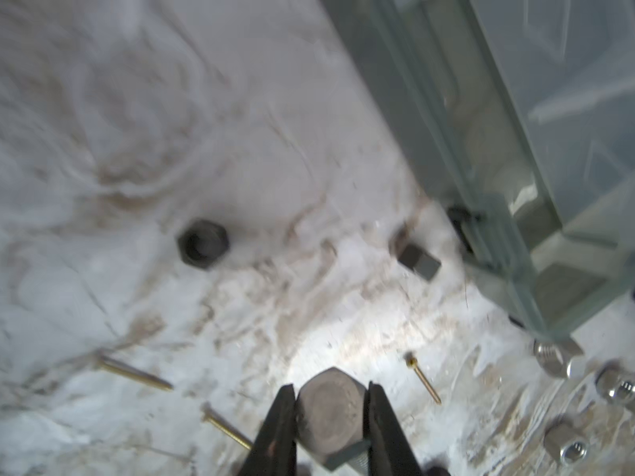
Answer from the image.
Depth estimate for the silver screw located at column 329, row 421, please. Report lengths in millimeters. Close to 83mm.
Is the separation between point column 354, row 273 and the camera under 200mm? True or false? true
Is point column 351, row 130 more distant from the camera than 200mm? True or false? false
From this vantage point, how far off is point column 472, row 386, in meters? It's roughly 0.168m from the lens.
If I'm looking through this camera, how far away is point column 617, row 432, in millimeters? Maybe 184mm.
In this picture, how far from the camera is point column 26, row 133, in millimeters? It's 131mm away.
